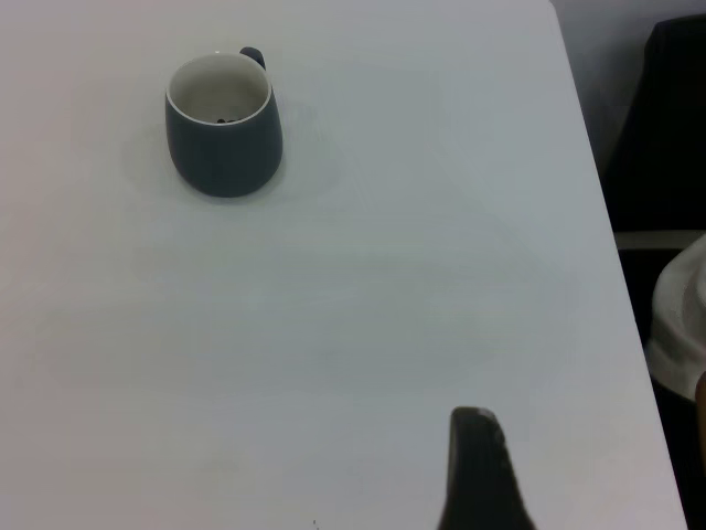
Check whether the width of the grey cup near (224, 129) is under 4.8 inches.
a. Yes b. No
a
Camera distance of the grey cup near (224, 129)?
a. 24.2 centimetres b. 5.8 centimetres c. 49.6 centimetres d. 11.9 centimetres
c
